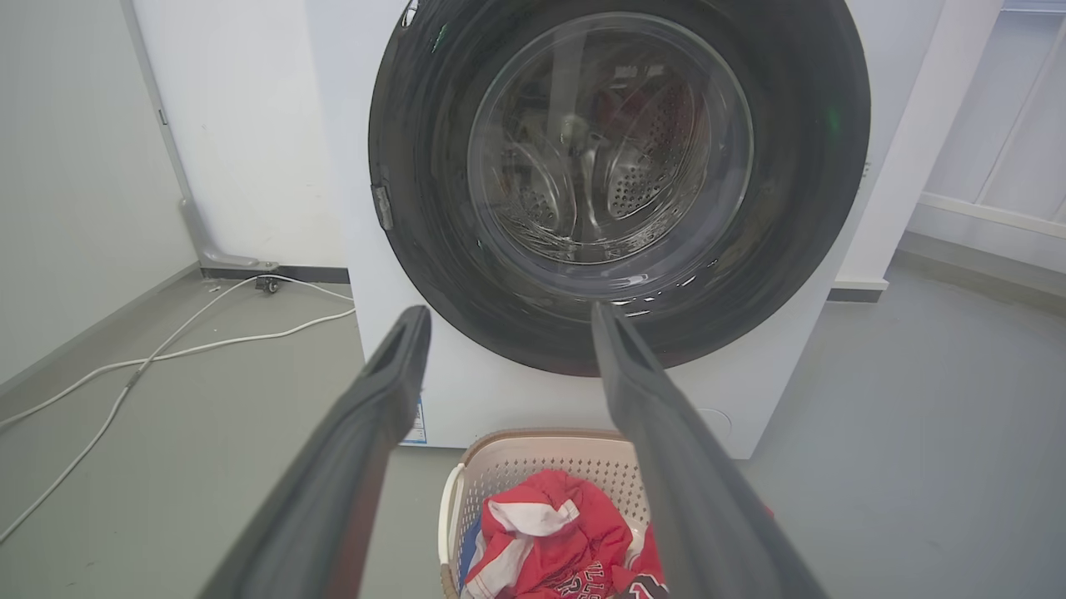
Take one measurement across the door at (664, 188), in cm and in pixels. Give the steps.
Actual size ≈ 48.9 cm
Edge pixels: (371, 188), (857, 188)
Size in pixels = 857 - 371 = 486 px
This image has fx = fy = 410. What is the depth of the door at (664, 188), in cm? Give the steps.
Distance from the camera = focal length · actual size / size in pixels = 410 · 48.9 / 486 = 41.3 cm
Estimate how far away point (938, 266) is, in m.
1.346
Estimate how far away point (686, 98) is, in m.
0.430
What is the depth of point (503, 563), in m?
0.446
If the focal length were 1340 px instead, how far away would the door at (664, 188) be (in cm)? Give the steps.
Distance from the camera = focal length · actual size / size in pixels = 1340 · 48.9 / 486 = 134.8 cm
